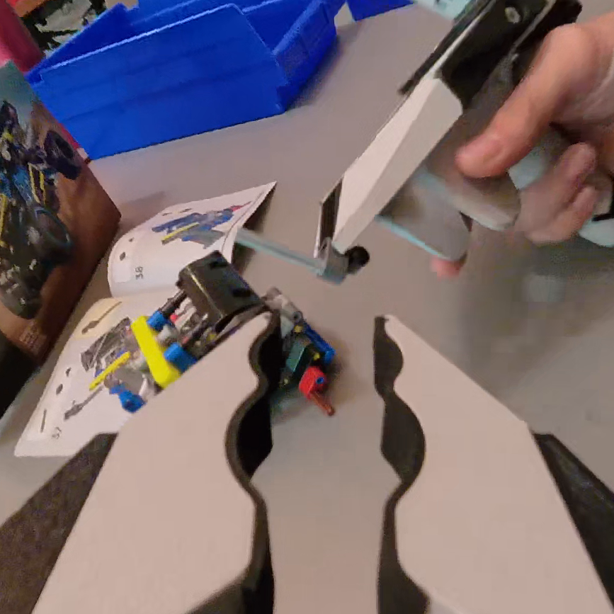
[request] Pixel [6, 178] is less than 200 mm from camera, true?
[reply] no
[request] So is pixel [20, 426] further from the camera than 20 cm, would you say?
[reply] yes
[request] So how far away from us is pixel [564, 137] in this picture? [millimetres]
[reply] 253 mm.
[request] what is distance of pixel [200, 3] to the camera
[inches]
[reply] About 29.5 in.
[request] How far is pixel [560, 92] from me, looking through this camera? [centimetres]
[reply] 21.6 cm, roughly.
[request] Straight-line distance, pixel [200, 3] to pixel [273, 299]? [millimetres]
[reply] Best guess: 596 mm.
